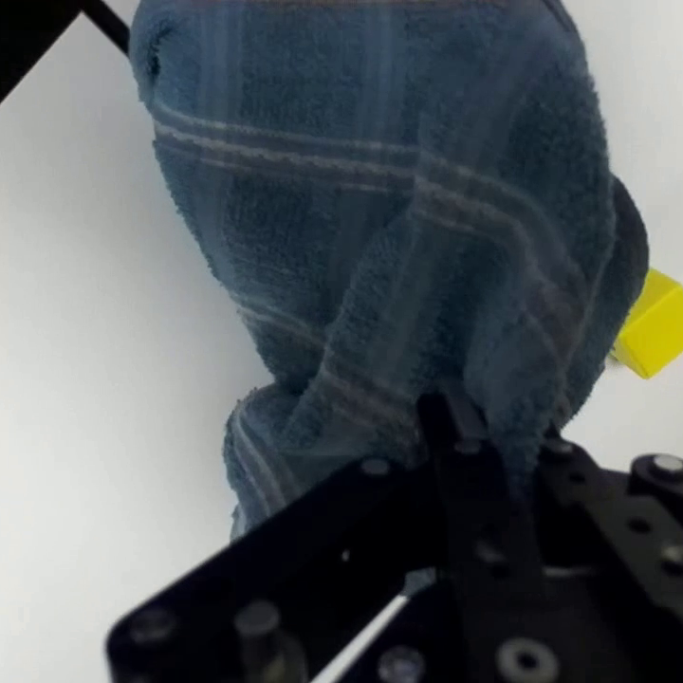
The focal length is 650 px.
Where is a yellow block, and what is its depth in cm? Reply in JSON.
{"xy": [663, 328], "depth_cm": 39.9}
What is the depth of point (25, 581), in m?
0.424
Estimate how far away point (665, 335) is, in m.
0.402
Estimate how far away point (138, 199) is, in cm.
33.1
